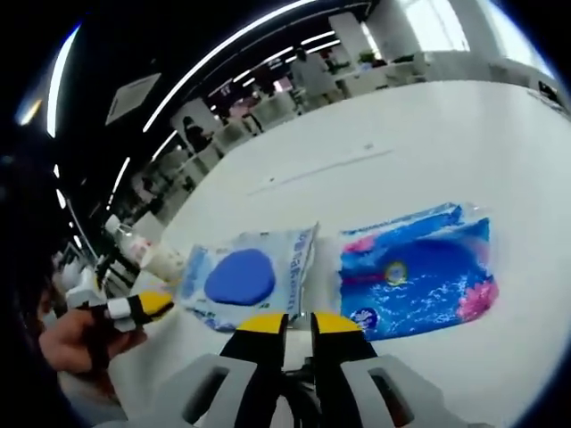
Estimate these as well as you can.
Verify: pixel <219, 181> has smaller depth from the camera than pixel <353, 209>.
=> no
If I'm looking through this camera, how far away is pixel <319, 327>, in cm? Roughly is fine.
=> around 9 cm
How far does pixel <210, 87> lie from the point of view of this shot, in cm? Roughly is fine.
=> around 317 cm
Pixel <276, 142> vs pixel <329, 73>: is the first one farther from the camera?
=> no
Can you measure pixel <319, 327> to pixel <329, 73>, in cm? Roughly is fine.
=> around 261 cm
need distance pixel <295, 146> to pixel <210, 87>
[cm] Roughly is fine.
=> around 435 cm
